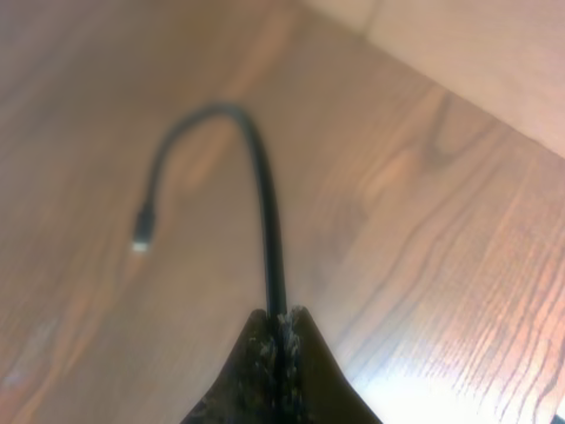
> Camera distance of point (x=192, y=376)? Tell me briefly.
About 39.5 centimetres from the camera.
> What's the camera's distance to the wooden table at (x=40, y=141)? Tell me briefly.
Roughly 43.0 centimetres from the viewpoint.
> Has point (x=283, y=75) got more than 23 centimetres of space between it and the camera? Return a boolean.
True
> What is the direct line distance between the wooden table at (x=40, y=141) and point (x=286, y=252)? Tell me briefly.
About 31.0 centimetres.
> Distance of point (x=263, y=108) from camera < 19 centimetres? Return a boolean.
False
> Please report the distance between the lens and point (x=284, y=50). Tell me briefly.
Depth: 45.9 centimetres.
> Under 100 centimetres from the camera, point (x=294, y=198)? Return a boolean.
True
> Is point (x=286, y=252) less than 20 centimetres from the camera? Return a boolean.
False
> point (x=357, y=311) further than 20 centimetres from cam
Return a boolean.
True
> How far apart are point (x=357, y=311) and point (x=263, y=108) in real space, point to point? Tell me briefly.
The distance is about 25.1 centimetres.
